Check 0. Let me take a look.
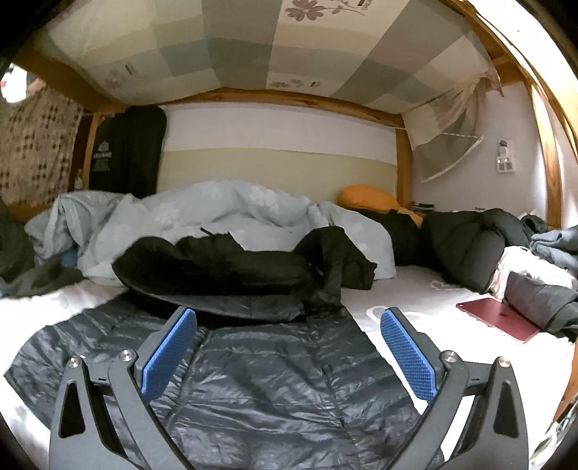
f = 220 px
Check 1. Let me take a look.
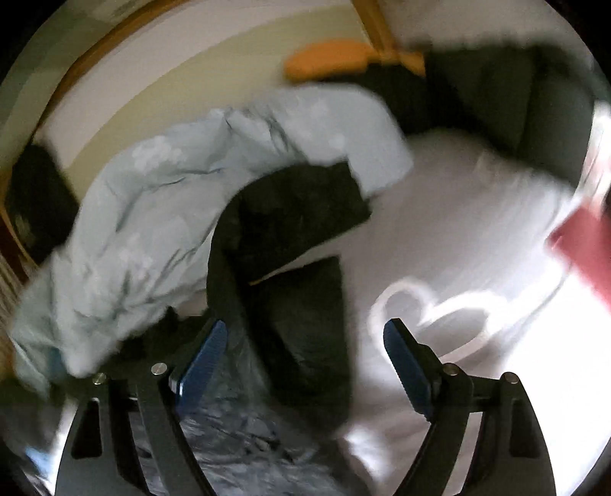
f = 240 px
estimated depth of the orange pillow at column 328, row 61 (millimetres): 540
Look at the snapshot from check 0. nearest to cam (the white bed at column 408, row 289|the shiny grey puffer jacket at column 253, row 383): shiny grey puffer jacket
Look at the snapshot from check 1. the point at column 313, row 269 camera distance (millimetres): 262
